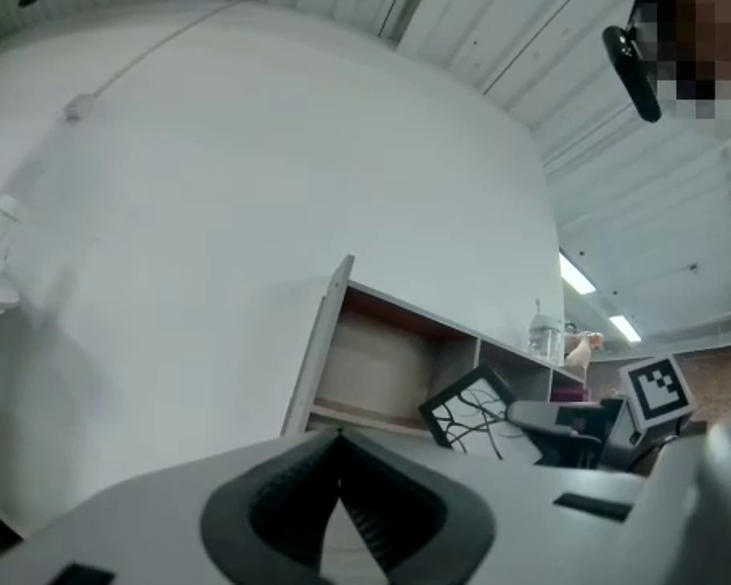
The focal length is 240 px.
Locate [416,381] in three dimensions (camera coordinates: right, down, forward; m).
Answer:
(0.130, 0.218, 0.574)

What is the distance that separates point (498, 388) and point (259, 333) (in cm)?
43.9

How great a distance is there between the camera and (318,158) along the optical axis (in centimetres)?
65.4

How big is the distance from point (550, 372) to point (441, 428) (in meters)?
0.512

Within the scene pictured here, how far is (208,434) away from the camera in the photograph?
376 mm

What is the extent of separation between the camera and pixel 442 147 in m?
0.893

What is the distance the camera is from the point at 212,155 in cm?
53.9

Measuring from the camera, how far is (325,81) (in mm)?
788

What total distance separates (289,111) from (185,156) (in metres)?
0.369

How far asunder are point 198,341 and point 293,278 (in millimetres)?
246

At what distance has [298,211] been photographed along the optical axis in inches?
22.89

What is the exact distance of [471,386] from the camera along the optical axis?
1.011ft

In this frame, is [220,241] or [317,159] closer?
[220,241]

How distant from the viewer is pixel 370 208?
2.179ft

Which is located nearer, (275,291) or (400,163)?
(275,291)

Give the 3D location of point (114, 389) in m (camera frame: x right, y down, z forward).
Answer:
(-0.510, 0.197, 0.322)

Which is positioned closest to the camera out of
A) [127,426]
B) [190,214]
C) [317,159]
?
[127,426]

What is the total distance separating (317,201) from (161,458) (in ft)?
2.302

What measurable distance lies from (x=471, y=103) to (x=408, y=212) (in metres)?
1.088

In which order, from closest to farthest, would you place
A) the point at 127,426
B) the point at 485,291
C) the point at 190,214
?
1. the point at 127,426
2. the point at 190,214
3. the point at 485,291

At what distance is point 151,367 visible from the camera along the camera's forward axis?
36.8cm

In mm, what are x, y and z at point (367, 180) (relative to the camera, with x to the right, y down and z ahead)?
(9, -331, 690)
